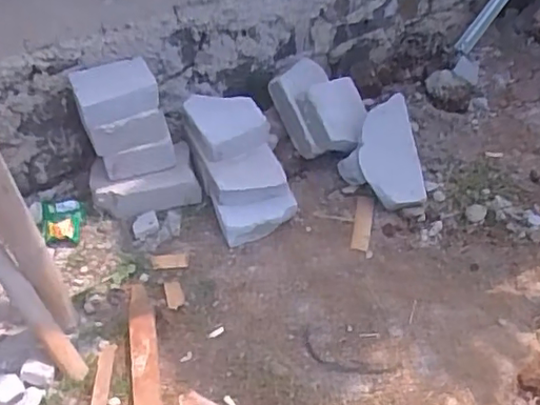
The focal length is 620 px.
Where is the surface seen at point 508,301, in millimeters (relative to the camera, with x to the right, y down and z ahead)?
(624, 258, 1613)

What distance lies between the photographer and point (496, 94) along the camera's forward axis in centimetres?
219.1

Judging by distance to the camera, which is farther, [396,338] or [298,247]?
[298,247]

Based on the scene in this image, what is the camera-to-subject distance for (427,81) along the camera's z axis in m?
2.192

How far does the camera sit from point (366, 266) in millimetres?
1761

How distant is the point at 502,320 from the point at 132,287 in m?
0.985

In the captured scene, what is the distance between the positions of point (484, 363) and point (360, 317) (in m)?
0.325

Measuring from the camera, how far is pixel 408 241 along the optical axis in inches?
71.65

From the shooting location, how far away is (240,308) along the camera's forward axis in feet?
5.496

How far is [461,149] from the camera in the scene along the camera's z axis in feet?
6.783

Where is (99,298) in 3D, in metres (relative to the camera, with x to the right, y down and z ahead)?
(-0.468, 0.263, 1.706)

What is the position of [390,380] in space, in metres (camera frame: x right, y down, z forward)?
(0.291, 0.432, 1.500)

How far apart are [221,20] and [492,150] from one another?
976 millimetres

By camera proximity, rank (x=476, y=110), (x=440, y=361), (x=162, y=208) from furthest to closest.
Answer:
(x=476, y=110) → (x=162, y=208) → (x=440, y=361)

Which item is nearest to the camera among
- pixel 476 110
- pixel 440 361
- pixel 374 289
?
pixel 440 361

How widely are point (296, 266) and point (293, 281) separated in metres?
0.054

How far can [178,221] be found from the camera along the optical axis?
1.868 meters

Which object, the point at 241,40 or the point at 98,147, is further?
the point at 241,40

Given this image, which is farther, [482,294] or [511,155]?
[511,155]

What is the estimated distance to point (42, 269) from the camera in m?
1.462

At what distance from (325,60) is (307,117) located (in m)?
0.366

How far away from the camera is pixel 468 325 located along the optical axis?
1.577 metres

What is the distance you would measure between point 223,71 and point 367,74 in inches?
21.97
